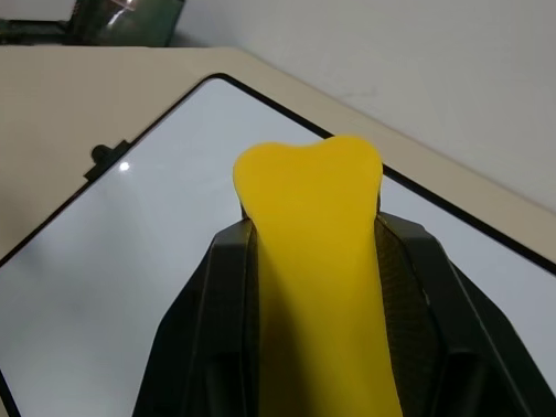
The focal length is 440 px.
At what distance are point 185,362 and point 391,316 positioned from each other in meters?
0.04

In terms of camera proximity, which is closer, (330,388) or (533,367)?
(533,367)

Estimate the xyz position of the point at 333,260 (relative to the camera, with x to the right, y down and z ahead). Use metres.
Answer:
(0.012, 0.011, 0.095)

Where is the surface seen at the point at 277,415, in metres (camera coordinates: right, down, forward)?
(0.000, 0.041, 0.087)

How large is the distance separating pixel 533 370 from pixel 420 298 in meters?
0.02

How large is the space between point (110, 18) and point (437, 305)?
998 mm

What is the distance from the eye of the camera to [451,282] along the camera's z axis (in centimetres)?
7.1

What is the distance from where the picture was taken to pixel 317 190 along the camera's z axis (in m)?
0.10

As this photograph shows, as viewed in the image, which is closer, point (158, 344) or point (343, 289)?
point (158, 344)

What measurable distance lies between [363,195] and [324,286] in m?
0.02

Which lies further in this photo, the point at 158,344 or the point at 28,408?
the point at 28,408

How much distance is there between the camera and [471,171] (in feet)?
2.17

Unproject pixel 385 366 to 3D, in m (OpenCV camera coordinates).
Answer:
(0.021, 0.032, 0.088)

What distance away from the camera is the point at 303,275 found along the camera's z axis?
3.69 inches

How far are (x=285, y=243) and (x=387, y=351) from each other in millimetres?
30

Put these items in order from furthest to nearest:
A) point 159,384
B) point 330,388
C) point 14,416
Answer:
point 14,416 > point 330,388 > point 159,384

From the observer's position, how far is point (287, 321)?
9.1 centimetres

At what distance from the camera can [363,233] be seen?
9.7cm

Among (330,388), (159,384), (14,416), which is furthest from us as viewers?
(14,416)

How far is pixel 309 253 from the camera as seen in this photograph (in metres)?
0.10

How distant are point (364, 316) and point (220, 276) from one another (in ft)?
0.11

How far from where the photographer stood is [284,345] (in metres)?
0.09

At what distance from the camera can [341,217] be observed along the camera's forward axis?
3.88 inches
